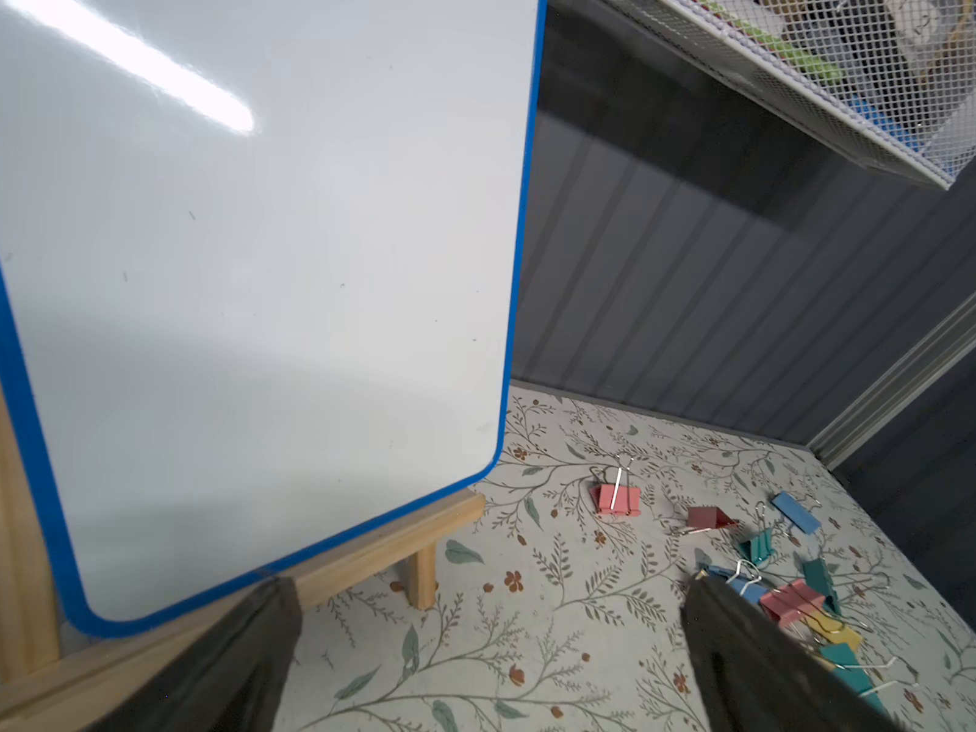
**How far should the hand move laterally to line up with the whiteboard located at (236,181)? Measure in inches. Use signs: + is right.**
-3.4

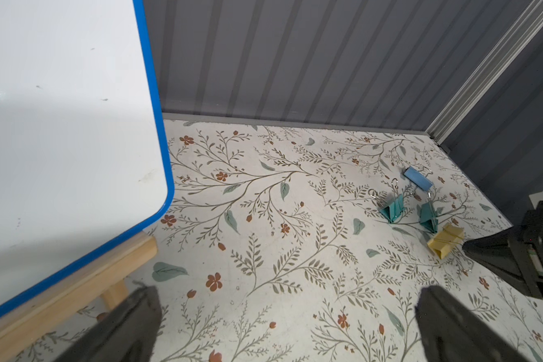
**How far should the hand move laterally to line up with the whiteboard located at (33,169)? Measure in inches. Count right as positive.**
-5.1

